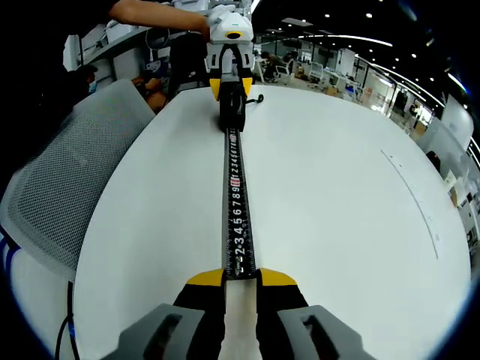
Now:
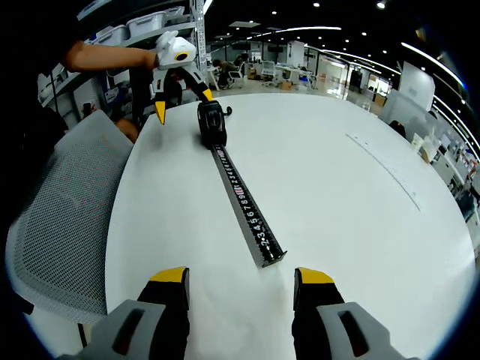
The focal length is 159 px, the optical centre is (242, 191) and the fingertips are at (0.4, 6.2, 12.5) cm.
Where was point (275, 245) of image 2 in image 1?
[250, 259]
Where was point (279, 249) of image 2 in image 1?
[252, 265]
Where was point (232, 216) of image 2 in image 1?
[219, 209]
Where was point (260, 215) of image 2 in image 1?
[248, 216]
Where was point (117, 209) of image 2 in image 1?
[116, 175]
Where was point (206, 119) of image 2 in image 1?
[225, 100]
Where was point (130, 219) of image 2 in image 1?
[124, 187]
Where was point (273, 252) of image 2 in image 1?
[245, 266]
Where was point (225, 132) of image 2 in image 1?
[244, 116]
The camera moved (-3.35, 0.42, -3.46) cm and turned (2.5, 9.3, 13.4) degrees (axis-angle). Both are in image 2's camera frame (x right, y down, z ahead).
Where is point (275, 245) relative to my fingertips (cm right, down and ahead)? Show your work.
Match in image 1: (250, 259)
Lens distortion: small
Without the rotation = (250, 259) rotated by (-2.5, -9.3, -13.4) degrees = (241, 266)
Shift in x = 241 - 275 = -34 px
Pixels from centre = 241 - 242 = -1 px
Depth = (focal length · move right - pixels from centre · move ahead) / shift = (159 · (-3.35) - (-1) · (-3.46)) / (-34) = (-532.65 - 3.46) / (-34) = -536.11 / (-34) = 15.8 cm
Right of the camera ≈ 3.5 cm
Down from the camera ≈ 5.7 cm
Offset = (right, down, depth) - fingertips = (3.5, 5.7, 15.8) - (0.4, 6.2, 12.5) = (3.1, -0.5, 3.3) cm
Is that point where the fingertips would close? no
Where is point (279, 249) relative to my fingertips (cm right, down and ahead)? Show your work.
Match in image 1: (252, 265)
Lens distortion: small
Without the rotation = (252, 265) rotated by (-2.5, -9.3, -13.4) degrees = (244, 272)
Shift in x = 244 - 279 = -35 px
Pixels from centre = 244 - 242 = 2 px
Depth = (focal length · move right - pixels from centre · move ahead) / shift = (159 · (-3.35) - 2 · (-3.46)) / (-35) = (-532.65 - (-6.92)) / (-35) = -525.73 / (-35) = 15.0 cm
Right of the camera ≈ 3.7 cm
Down from the camera ≈ 5.9 cm
Offset = (right, down, depth) - fingertips = (3.7, 5.9, 15.0) - (0.4, 6.2, 12.5) = (3.3, -0.3, 2.5) cm
Is that point where the fingertips would close? no
